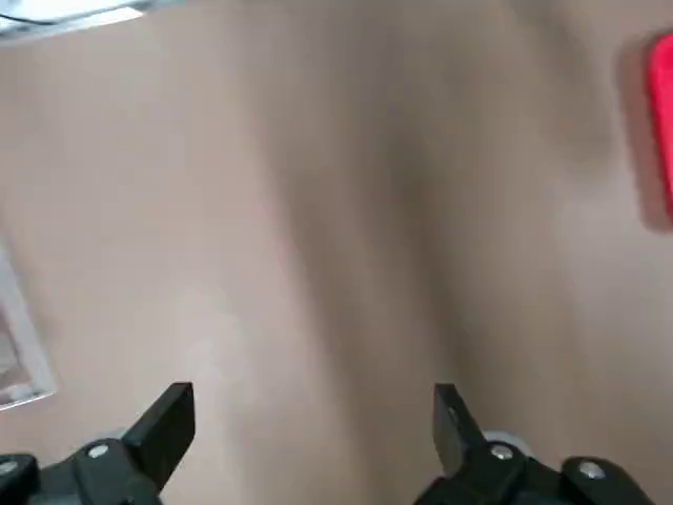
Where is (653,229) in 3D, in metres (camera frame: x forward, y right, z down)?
(0.561, 0.438, -0.040)

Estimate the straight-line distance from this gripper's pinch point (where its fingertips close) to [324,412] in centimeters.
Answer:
41.2

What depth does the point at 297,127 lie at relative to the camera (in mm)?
504

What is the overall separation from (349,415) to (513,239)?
320 mm

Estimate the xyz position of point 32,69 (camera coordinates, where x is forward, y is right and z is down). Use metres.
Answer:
(0.472, -0.357, -0.220)

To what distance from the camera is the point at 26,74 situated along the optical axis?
0.47m

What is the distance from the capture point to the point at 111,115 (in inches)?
19.05

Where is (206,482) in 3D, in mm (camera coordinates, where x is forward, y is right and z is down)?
(530, -172, 293)

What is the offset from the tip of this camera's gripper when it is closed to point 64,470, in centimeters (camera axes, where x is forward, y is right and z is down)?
(-6.0, -5.7, 0.0)

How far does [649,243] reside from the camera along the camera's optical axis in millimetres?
562

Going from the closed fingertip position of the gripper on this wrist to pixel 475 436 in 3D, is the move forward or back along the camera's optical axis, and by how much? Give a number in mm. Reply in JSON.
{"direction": "back", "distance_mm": 48}

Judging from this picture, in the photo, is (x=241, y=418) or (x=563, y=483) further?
(x=241, y=418)

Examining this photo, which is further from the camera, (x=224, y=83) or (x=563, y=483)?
(x=224, y=83)

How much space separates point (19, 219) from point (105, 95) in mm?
181

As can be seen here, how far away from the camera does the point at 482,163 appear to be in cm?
53.0

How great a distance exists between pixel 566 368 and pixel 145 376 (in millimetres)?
563

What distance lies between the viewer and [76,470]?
9.2 centimetres

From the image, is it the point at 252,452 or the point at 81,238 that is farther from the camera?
the point at 252,452

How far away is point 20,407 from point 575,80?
0.82 meters

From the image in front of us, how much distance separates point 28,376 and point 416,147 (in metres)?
0.56

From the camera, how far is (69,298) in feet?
1.63

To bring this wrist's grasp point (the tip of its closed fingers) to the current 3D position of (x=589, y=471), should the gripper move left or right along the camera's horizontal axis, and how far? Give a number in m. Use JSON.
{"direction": "right", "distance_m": 0.064}

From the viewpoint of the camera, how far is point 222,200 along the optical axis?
1.653 feet

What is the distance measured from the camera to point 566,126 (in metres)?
0.54

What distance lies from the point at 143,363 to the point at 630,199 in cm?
68.2
